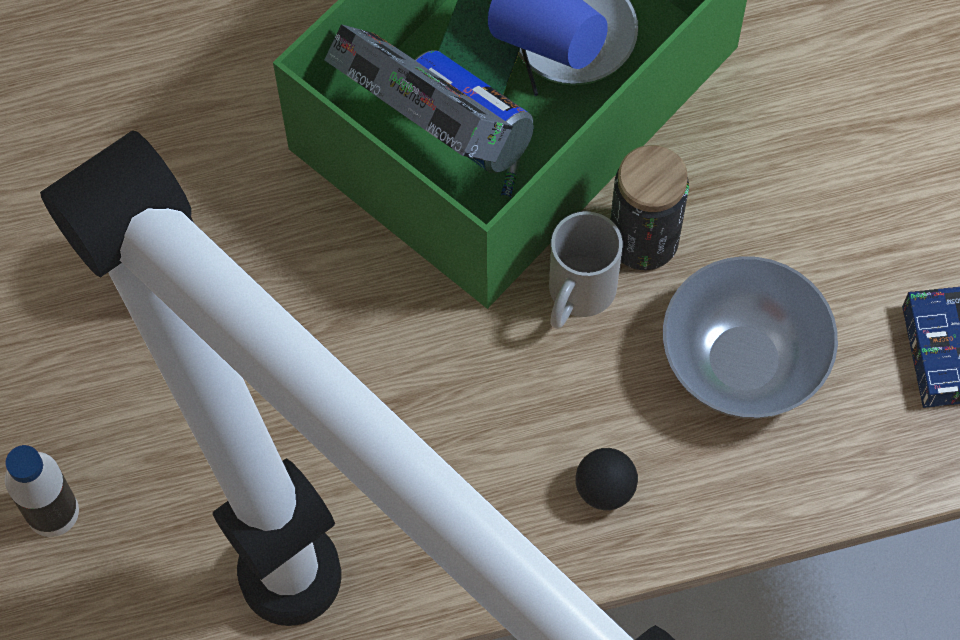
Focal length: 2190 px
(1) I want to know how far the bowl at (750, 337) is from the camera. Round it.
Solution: 2.1 m, roughly.
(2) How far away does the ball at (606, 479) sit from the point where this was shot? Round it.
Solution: It's 2.0 m away.
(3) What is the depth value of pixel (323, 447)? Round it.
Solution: Maybe 1.5 m.
